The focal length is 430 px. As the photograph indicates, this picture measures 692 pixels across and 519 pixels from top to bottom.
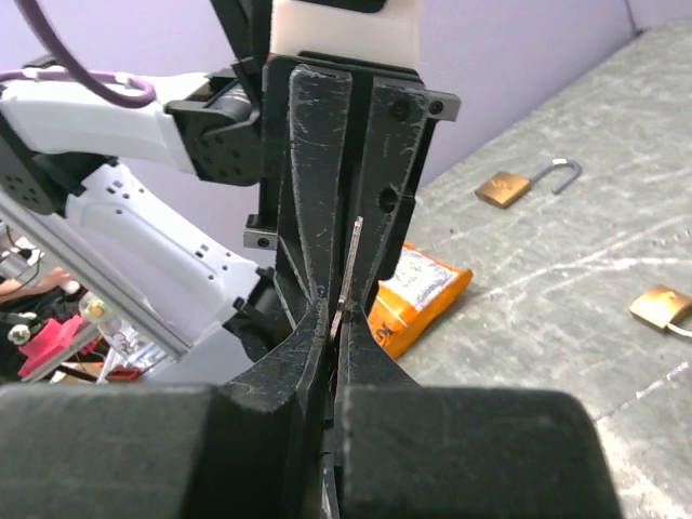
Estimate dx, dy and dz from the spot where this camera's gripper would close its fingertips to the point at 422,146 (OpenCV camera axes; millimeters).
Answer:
(33, -63, 23)

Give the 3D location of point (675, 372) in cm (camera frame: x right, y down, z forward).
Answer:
(24.5, 8.8, 32.0)

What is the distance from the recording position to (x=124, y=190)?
0.423 m

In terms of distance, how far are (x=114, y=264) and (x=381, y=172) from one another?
700 millimetres

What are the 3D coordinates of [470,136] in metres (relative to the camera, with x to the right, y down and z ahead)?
(0.214, -0.221, 0.778)

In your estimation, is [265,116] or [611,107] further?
[611,107]

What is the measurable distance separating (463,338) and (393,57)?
0.354 metres

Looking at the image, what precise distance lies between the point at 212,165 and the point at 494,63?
626 mm

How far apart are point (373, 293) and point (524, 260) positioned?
1.248 ft

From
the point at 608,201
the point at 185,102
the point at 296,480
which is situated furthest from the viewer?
the point at 608,201

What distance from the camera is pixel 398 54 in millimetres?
163

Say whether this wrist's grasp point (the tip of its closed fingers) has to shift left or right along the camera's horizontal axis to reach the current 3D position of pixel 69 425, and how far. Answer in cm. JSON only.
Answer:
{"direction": "left", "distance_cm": 1.6}

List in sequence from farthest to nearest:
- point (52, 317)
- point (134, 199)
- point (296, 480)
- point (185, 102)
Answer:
point (52, 317), point (134, 199), point (185, 102), point (296, 480)

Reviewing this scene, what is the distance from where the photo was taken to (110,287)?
71.0cm

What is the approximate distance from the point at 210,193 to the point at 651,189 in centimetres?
62.2

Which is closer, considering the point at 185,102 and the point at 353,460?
the point at 353,460

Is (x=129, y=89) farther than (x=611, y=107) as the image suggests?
No

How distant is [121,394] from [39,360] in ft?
4.744

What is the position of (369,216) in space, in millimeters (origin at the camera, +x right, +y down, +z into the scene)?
(6, -15, 160)

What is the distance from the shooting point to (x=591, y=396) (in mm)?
341

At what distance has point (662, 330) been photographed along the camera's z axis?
0.348 meters

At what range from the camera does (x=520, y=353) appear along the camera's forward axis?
40.6cm

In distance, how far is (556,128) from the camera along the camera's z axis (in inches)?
26.18

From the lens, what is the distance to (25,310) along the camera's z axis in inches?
49.95

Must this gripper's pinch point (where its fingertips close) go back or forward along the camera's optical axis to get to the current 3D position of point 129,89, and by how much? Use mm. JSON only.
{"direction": "forward", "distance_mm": 159}

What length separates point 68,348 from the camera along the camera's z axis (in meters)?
1.176

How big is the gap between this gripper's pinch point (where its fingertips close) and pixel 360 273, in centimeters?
1.7
